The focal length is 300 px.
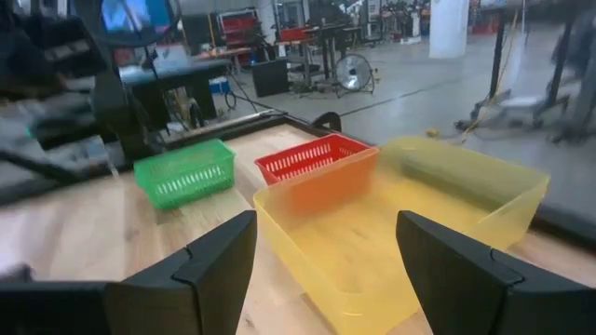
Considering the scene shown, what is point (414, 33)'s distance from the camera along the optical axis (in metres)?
4.446

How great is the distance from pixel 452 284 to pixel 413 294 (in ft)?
0.593

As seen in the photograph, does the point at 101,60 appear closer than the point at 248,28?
Yes

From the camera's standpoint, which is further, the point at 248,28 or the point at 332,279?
the point at 248,28

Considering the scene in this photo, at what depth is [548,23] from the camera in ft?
7.962

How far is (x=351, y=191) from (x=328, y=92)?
4.121 metres

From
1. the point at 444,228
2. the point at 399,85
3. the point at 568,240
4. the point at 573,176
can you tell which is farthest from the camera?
the point at 399,85

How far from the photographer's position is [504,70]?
2.923m

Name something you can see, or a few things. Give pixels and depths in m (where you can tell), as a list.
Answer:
- yellow bin (409,205)
- green basket (184,172): 0.461 m
- red basket (312,159): 0.497 m

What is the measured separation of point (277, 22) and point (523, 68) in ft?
10.134

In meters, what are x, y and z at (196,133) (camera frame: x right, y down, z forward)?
(-0.263, -0.093, 0.778)

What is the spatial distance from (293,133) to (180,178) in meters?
0.324

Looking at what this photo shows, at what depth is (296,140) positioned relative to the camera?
2.221 ft

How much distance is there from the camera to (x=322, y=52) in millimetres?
4516

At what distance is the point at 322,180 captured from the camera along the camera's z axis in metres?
0.383

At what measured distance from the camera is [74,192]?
0.589 meters

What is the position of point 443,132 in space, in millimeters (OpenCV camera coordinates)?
(1341, -344, 2794)

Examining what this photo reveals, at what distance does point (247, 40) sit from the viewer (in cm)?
443.9
